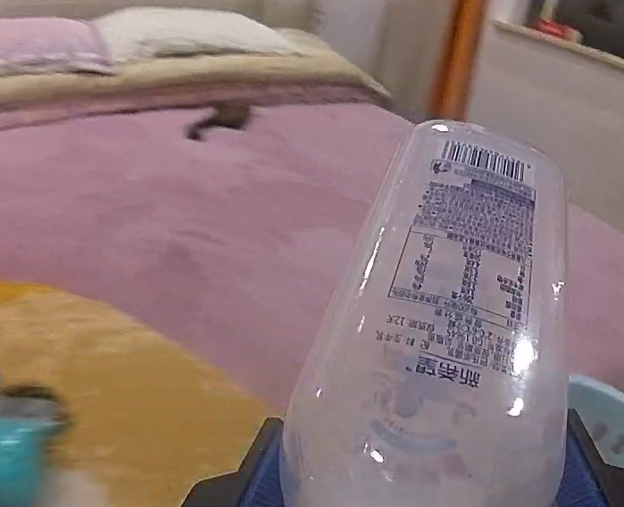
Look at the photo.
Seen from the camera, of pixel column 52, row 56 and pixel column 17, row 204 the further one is pixel column 52, row 56.
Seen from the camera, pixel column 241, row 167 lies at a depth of 1.18 m.
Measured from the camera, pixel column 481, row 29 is 2.18 m away.
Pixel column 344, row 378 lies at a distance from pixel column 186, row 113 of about 1.50 m.
